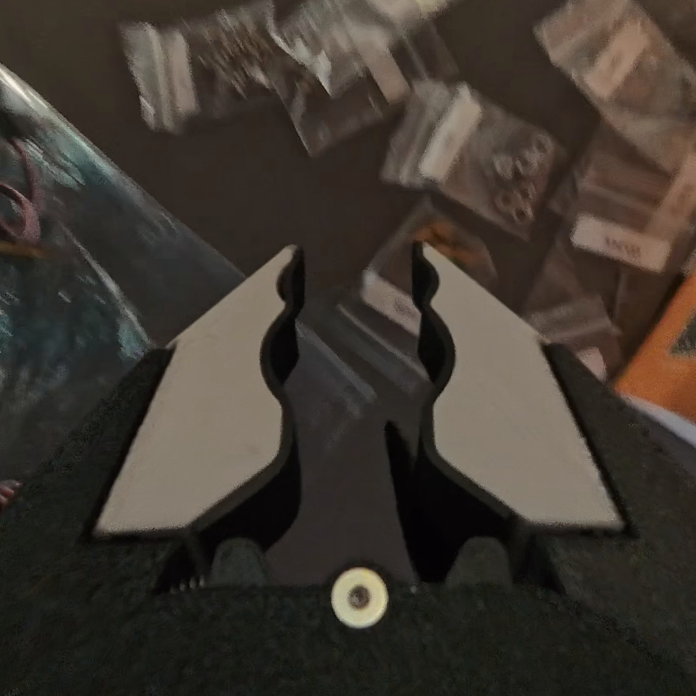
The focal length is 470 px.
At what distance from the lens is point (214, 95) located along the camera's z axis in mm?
178

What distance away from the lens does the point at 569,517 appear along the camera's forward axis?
65mm

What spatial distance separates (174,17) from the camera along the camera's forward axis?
17.9 centimetres

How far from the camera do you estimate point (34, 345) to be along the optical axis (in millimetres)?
203

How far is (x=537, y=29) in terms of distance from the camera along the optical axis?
15.3cm

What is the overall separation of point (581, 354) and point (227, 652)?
14.4 centimetres

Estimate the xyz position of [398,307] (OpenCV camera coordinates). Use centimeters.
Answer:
(1.9, -1.6, 17.2)

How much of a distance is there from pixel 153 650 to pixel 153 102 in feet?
0.638

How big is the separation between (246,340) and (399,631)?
5.9cm

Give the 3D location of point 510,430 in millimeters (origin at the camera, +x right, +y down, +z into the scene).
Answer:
(26, 13, 77)

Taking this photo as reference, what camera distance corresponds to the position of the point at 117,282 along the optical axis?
193 millimetres

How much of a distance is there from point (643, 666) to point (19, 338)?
0.231m

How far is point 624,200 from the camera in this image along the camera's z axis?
152mm

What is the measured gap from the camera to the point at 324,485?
0.183m

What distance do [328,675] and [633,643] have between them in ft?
0.102

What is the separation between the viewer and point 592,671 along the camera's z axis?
0.161ft

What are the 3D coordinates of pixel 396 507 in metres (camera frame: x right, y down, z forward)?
(0.018, 0.056, 0.178)
